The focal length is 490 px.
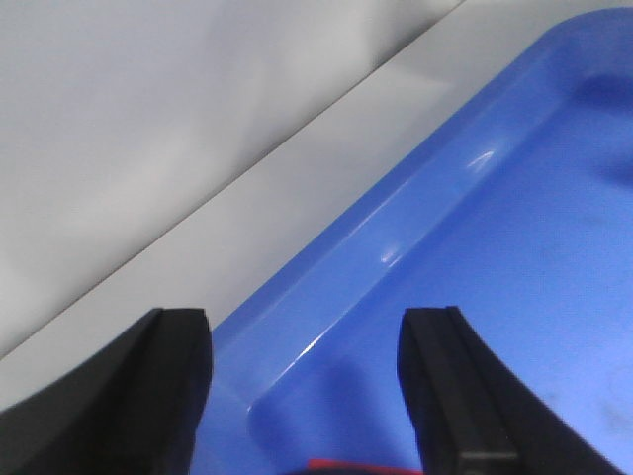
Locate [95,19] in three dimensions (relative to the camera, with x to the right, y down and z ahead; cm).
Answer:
(-11.9, -11.2, 28.0)

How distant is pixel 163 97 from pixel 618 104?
10.60 inches

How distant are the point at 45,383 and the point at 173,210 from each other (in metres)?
0.134

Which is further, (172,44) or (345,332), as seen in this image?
(172,44)

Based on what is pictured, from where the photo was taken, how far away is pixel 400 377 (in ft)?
0.372

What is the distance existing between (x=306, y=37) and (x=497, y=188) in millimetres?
185

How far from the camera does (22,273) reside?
1.022ft

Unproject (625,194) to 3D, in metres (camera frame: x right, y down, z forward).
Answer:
(0.148, -0.010, 0.228)

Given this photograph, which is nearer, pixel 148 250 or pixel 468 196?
pixel 468 196

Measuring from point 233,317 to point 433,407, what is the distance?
14.9cm

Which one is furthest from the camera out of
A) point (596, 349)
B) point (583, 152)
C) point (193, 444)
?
point (583, 152)

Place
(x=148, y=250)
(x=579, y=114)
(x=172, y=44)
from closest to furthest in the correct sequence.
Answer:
(x=579, y=114) → (x=172, y=44) → (x=148, y=250)

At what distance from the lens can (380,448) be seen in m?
0.189

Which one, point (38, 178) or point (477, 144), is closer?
point (477, 144)

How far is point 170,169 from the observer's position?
340 mm

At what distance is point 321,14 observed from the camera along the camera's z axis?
0.360 meters

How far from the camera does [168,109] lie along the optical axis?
32.3 centimetres

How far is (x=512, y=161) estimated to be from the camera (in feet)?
0.879

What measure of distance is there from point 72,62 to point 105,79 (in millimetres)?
20

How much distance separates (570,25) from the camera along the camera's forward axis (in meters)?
0.286

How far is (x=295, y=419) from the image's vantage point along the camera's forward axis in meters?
0.210

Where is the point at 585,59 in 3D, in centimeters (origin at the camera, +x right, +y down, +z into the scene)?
(16.0, -8.9, 28.1)

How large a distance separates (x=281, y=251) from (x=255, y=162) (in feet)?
0.349
